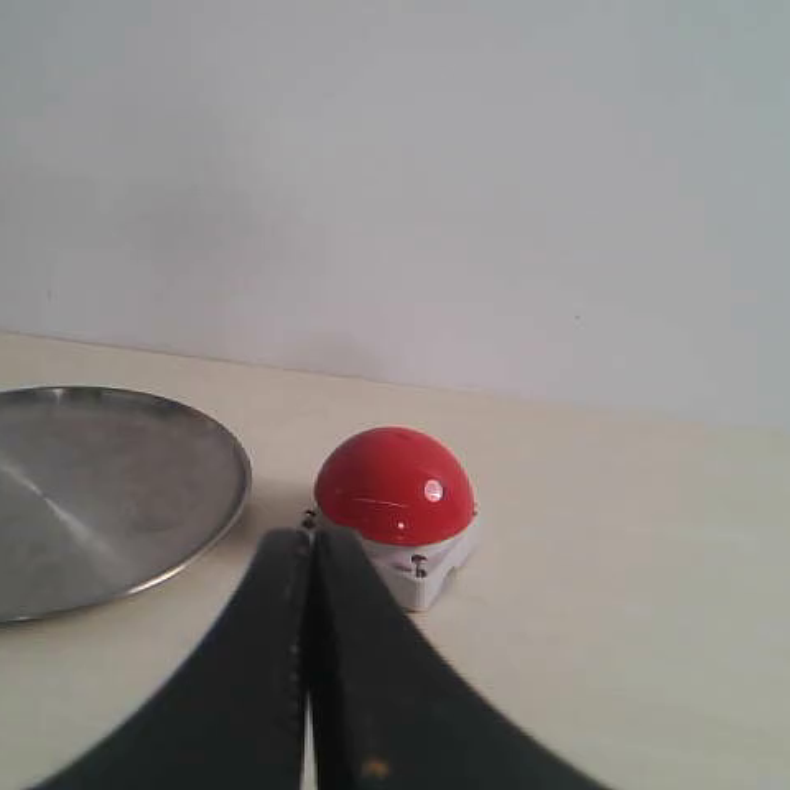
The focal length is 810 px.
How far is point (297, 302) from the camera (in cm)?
70.2
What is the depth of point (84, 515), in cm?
49.4
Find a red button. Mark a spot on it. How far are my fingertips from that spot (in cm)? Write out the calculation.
Where the fingertips would meet: at (317, 594), depth ≈ 12.0 cm
Red button: at (395, 487), depth ≈ 43.2 cm
Forward = object depth - fingertip depth = 43.2 - 12.0 = 31.2 cm
Right of the fingertips ≈ 4.6 cm
Down from the fingertips ≈ 3.1 cm
Distance = √(forward² + right² + down²) = √(31.2² + 4.6² + 3.1²) = 31.7 cm
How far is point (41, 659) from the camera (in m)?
0.40
